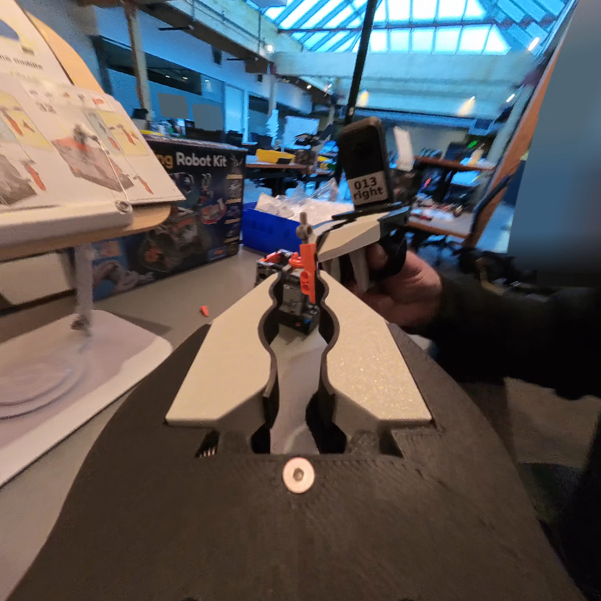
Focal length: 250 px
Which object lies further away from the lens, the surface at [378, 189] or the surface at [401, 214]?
The surface at [378, 189].

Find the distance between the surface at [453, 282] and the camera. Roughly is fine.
30 centimetres.

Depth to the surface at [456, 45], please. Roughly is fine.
486 centimetres.

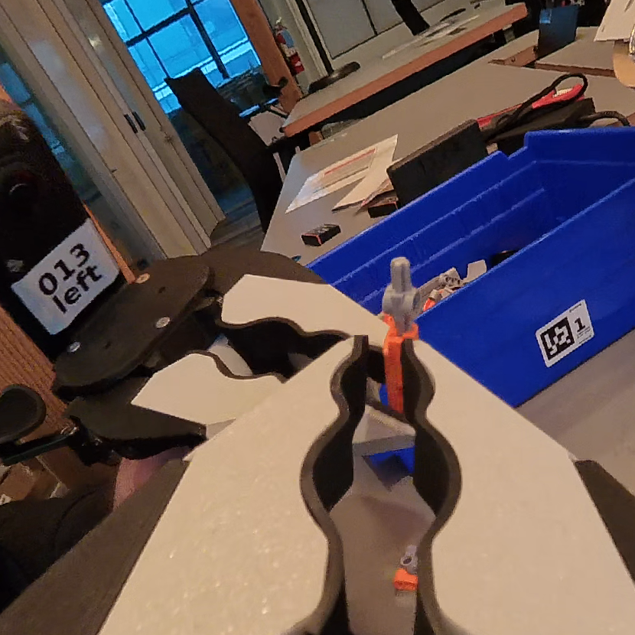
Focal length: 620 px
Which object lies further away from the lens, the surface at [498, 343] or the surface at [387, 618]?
The surface at [498, 343].

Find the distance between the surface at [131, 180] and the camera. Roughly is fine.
500 centimetres.

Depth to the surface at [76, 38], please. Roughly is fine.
516 centimetres.

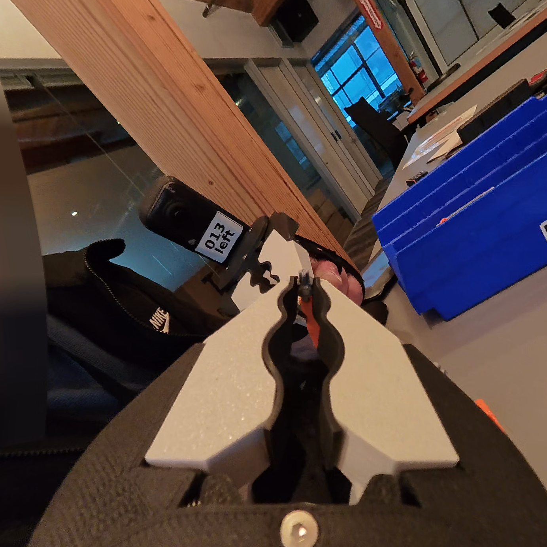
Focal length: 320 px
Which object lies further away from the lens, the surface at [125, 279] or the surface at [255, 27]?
The surface at [255, 27].

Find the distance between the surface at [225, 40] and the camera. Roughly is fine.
407 centimetres.

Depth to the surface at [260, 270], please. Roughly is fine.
26 centimetres.

